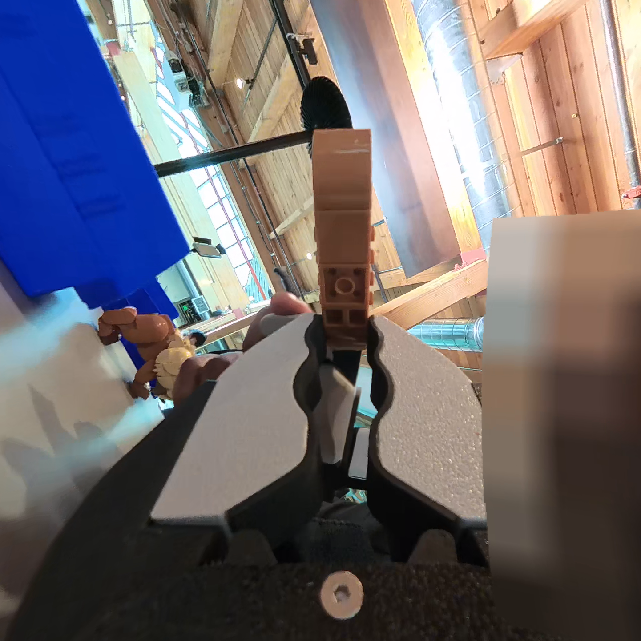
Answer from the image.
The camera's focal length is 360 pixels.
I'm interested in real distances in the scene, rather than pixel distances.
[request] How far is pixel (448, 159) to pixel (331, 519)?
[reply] Approx. 2.52 m.
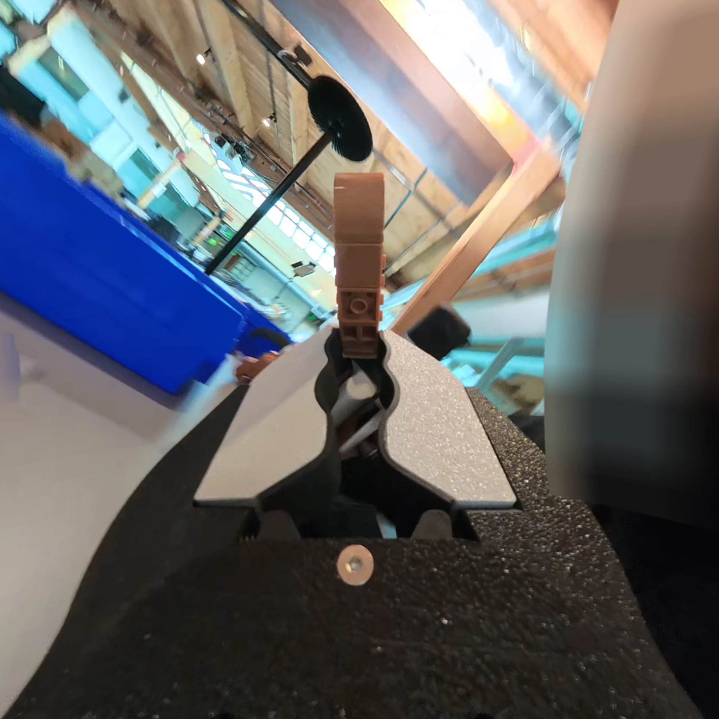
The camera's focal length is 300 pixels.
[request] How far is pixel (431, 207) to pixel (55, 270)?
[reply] Approx. 4.30 m.
